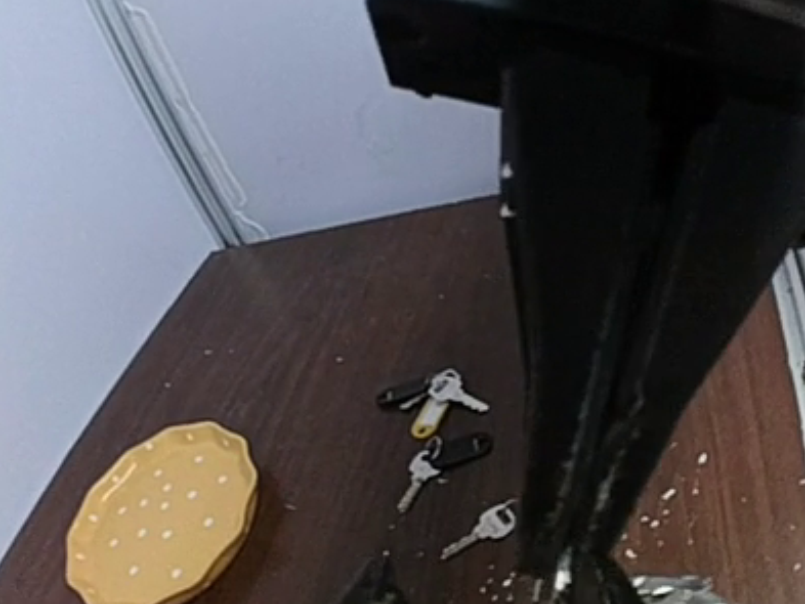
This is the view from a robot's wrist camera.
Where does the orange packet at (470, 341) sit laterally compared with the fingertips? Not in this picture.
